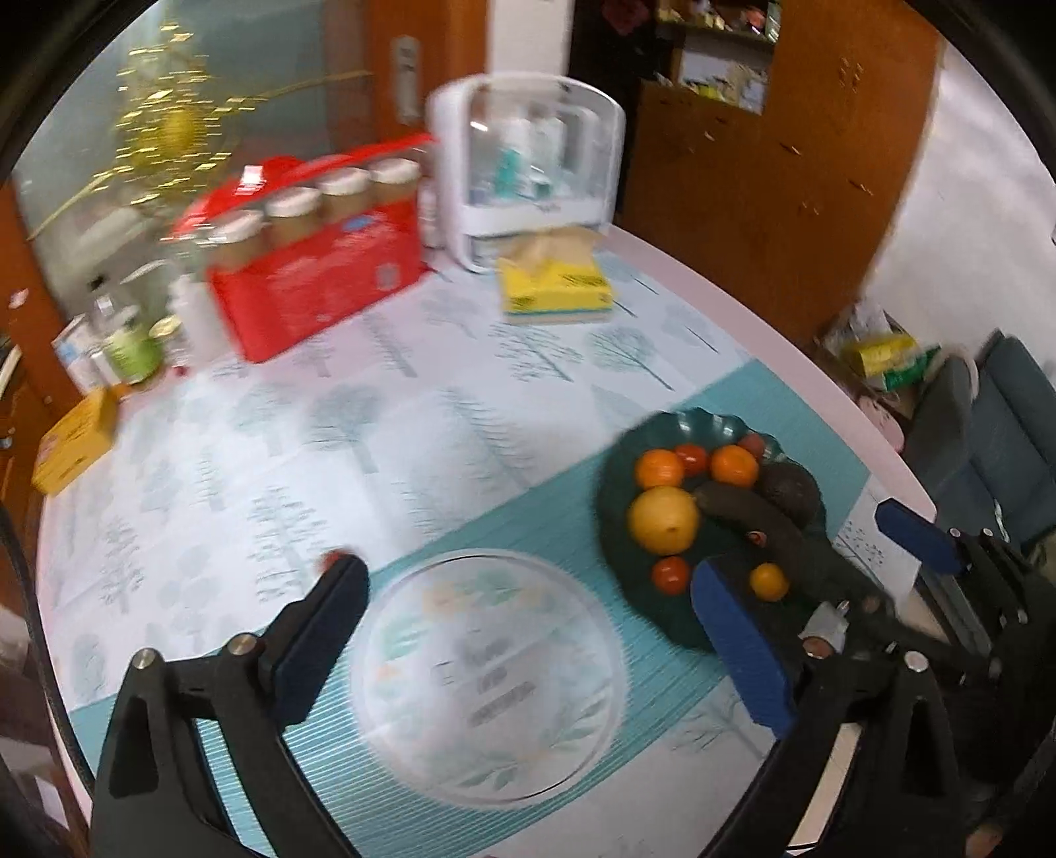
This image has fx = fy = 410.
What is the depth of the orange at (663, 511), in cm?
31.0
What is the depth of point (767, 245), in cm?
143.7
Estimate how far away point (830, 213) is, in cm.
109.5
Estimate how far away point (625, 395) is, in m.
0.422
